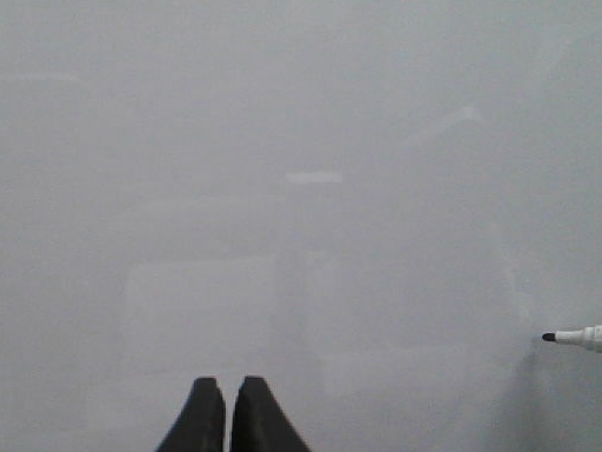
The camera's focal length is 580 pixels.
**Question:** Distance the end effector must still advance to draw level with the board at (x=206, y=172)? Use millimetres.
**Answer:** 154 mm ahead.

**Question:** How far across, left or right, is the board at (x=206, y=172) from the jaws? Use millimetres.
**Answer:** About 8 mm to the left.

